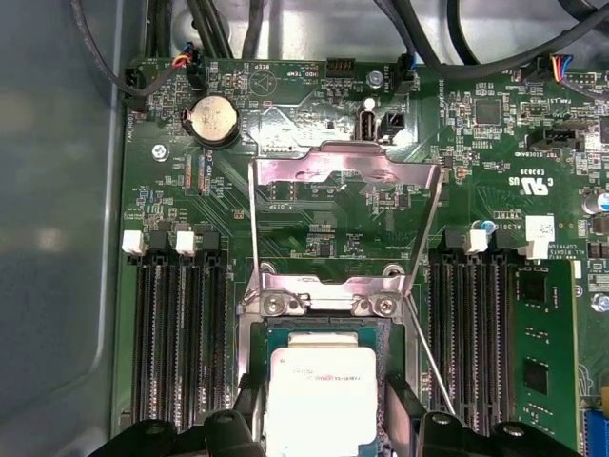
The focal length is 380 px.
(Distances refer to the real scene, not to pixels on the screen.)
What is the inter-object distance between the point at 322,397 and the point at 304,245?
0.204 ft

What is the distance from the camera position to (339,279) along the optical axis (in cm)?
16.2

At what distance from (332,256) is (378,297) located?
2.6 cm

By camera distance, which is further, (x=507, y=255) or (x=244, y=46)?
(x=244, y=46)

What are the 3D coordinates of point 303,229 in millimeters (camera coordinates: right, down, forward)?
(0, -1, 164)

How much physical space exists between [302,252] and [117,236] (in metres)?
0.079

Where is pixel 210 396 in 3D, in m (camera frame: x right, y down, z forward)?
(-0.038, 0.068, 0.156)

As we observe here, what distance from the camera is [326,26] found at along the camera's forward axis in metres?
0.186

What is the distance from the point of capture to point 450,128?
6.68 inches

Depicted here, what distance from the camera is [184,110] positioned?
0.161 metres

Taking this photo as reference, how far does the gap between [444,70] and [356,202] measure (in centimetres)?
6.6

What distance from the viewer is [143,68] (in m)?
0.168

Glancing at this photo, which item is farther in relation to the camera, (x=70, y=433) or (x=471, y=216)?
(x=471, y=216)

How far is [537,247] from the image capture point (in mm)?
145

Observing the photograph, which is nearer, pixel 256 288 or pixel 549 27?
pixel 256 288

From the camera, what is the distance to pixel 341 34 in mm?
186

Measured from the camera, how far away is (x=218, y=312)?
0.158 meters
